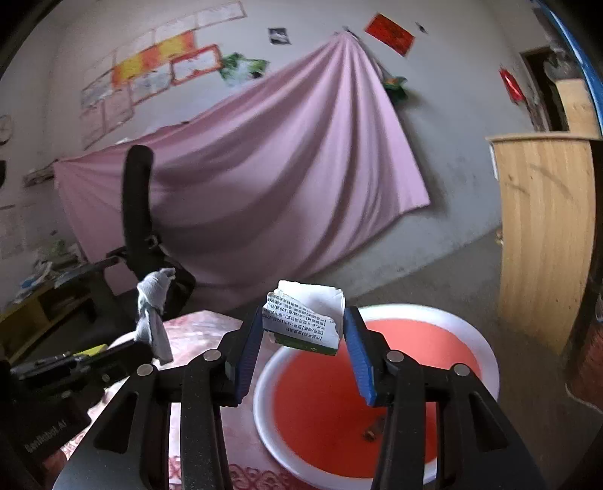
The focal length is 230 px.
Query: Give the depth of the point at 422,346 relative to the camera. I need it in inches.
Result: Estimated at 11.2 inches.
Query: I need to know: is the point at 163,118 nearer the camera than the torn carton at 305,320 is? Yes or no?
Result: no
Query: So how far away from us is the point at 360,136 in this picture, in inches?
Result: I'd say 40.3 inches.
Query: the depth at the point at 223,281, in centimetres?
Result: That's 105.1 centimetres.
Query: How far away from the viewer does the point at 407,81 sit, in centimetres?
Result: The point at 407,81 sits about 103.3 centimetres away.
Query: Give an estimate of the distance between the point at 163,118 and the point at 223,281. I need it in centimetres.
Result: Around 90.0 centimetres, point to point.
